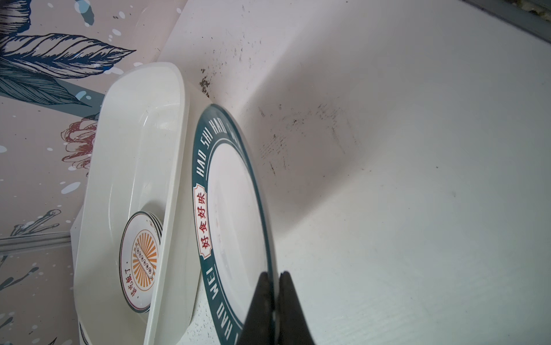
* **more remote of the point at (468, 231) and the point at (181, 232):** point at (181, 232)
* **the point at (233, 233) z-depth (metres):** 0.173
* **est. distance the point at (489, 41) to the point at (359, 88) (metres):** 0.108
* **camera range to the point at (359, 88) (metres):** 0.226
